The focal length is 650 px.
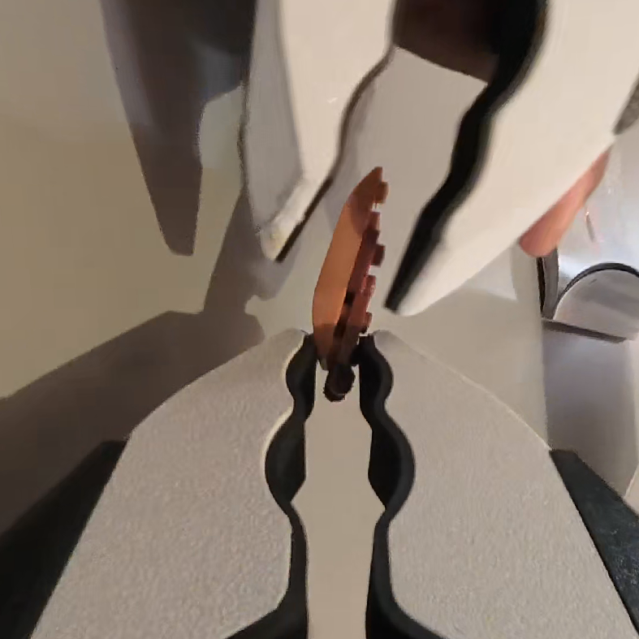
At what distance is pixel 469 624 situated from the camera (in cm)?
6.7

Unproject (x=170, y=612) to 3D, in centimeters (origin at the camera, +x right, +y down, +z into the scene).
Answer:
(-1.6, 3.2, 6.9)

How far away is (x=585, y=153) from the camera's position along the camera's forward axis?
0.132 meters

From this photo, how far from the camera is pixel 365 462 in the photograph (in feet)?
0.636

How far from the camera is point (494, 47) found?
0.166 meters

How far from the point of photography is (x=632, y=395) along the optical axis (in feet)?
1.277

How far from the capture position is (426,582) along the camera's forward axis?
72 millimetres

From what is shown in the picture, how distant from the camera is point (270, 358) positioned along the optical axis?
11.6cm

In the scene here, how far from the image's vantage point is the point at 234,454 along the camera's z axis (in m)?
0.092

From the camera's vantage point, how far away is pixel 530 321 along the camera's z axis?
0.295 meters
